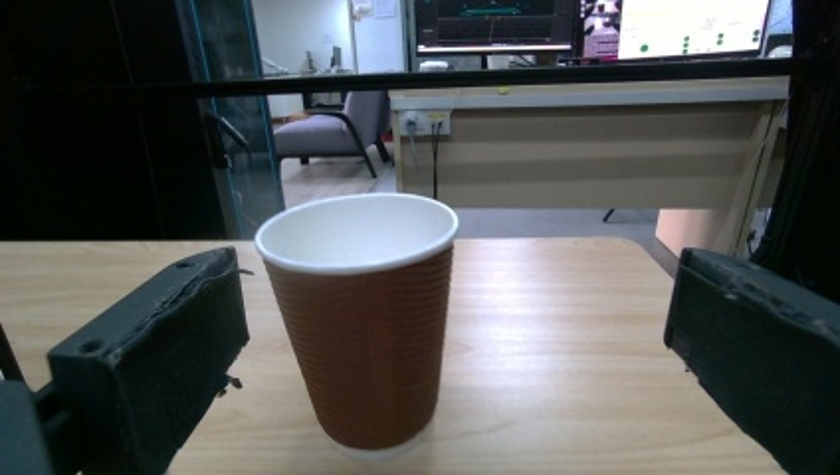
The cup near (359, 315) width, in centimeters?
7.2 cm

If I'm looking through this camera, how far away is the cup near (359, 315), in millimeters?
161 mm

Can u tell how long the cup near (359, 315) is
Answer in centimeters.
12.1 cm

